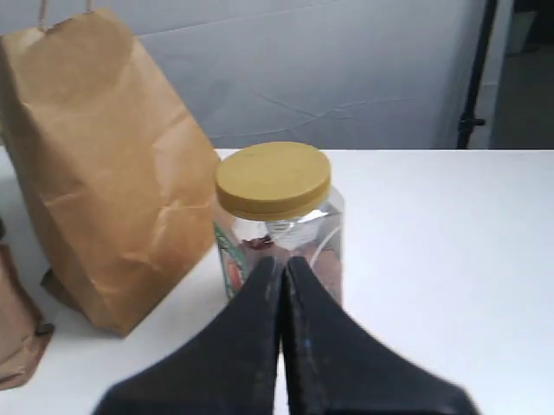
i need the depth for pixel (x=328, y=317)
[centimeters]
8.3 centimeters

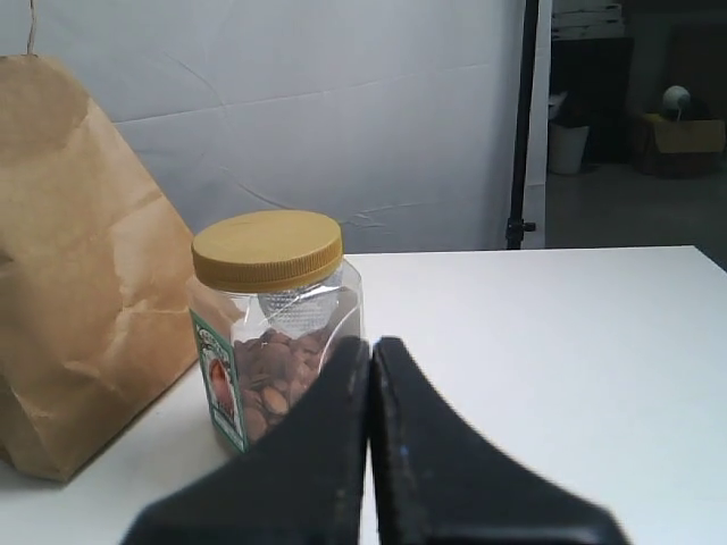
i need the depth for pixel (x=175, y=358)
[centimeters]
47.0 centimeters

